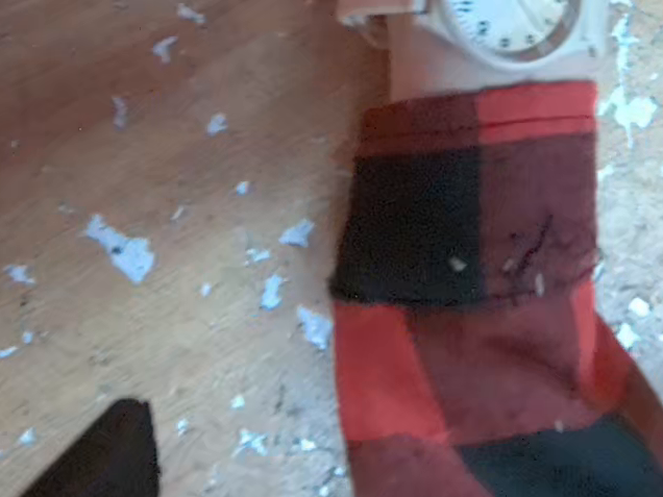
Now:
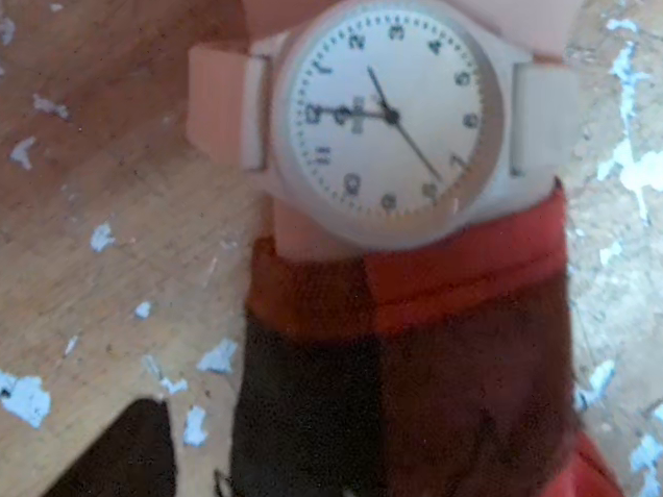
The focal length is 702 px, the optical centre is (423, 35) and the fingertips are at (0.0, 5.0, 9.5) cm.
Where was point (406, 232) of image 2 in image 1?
[515, 61]
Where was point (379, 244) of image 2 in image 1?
[495, 70]
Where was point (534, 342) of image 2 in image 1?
[581, 170]
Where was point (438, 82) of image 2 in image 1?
out of view
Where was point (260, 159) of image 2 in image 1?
[425, 5]
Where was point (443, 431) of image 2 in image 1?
[521, 219]
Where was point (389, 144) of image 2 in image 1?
[508, 4]
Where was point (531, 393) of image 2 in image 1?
[578, 204]
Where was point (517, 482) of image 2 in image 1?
[567, 266]
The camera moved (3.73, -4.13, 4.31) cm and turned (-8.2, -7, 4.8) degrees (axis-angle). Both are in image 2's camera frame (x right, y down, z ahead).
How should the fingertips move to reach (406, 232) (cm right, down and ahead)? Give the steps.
Same point in image 1: (515, 61)
Lens distortion: small
Without the rotation = (515, 61) rotated by (8.2, 7, -4.8) degrees = (603, -52)
Disparity in y = -52 - 232 = -284 px
Pixels from centre = -52 - 35 = -87 px
Depth = (focal length * move down - pixels from centre * move ahead) / disparity = (702 * (-4.13) - (-87) * 4.31) / (-284) = (-2899.26 - (-374.97)) / (-284) = -2524.29 / (-284) = 8.9 cm
Right of the camera ≈ -0.2 cm
Down from the camera ≈ 2.3 cm
Offset = (right, down, depth) - fingertips = (-0.2, 2.3, 8.9) - (0.0, 5.0, 9.5) = (-0.2, -2.7, -0.6) cm
Between the fingers? no
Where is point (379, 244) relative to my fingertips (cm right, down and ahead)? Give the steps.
Same point in image 1: (495, 70)
Lens distortion: small
Without the rotation = (495, 70) rotated by (8.2, 7, -4.8) degrees = (582, -41)
Disparity in y = -41 - 244 = -285 px
Pixels from centre = -41 - 35 = -76 px
Depth = (focal length * move down - pixels from centre * move ahead) / disparity = (702 * (-4.13) - (-76) * 4.31) / (-285) = (-2899.26 - (-327.56)) / (-285) = -2571.7 / (-285) = 9.0 cm
Right of the camera ≈ -0.6 cm
Down from the camera ≈ 2.5 cm
Offset = (right, down, depth) - fingertips = (-0.6, 2.5, 9.0) - (0.0, 5.0, 9.5) = (-0.6, -2.5, -0.5) cm
Between the fingers? no
